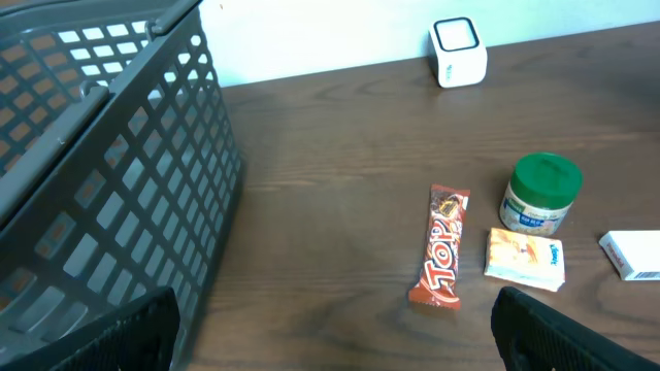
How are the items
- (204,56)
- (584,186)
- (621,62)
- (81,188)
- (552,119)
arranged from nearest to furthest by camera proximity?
(81,188) < (204,56) < (584,186) < (552,119) < (621,62)

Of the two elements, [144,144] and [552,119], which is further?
[552,119]

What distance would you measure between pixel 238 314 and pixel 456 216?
0.290 metres

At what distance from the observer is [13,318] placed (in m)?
0.170

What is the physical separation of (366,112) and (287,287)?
35.9cm

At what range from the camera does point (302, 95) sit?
70.2cm

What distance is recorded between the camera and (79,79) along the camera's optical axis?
1.531ft

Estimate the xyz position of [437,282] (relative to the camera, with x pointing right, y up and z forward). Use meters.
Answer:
(0.116, -0.107, 0.368)

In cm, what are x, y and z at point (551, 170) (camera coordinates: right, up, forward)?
(24.0, 1.7, 36.5)

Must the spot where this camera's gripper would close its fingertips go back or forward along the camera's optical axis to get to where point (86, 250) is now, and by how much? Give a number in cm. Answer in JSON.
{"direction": "forward", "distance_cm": 12.1}

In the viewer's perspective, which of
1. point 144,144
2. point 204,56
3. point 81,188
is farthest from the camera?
point 204,56

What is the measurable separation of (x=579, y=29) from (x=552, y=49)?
10.2 centimetres

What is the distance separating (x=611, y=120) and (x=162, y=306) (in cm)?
66.1

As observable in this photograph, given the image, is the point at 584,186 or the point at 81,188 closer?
the point at 81,188

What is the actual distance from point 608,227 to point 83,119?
0.532 meters

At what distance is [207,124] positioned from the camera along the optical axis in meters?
0.391

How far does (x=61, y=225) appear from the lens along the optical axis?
0.638 ft

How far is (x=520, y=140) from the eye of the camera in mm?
521

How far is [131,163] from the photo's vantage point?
0.272 metres

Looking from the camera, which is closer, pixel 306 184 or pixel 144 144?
pixel 144 144

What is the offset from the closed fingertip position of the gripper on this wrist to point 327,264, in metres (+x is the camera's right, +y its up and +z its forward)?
(-0.006, -0.066, 0.330)

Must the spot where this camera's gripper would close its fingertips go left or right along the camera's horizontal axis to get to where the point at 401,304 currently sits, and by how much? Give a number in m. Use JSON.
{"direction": "right", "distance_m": 0.078}

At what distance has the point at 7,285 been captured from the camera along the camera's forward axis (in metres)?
0.164

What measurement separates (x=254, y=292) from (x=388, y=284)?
16.4 cm

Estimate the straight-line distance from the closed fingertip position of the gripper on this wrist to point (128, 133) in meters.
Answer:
0.230

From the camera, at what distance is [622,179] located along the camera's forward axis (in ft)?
1.453

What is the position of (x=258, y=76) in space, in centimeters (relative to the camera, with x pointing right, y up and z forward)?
(-17.0, 24.9, 76.3)
